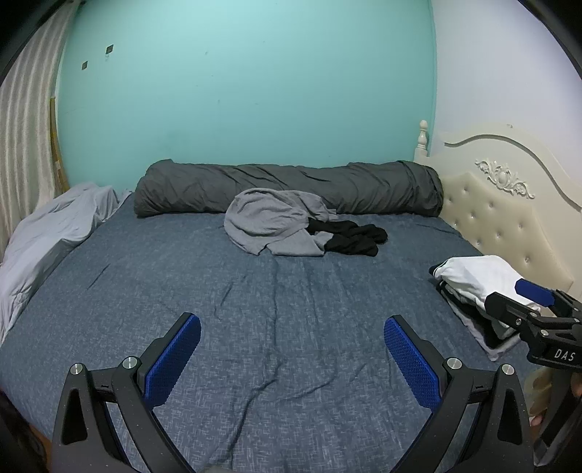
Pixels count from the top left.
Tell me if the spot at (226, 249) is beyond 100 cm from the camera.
No.
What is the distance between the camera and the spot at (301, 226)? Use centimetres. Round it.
I'd say 88 cm.
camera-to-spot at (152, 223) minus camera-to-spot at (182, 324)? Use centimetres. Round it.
85 cm more distance.
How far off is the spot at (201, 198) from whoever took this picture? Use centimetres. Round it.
101 cm from the camera.
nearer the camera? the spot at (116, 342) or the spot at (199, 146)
It's the spot at (116, 342).
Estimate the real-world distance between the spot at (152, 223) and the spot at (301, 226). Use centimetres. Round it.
Roughly 73 cm in a straight line.
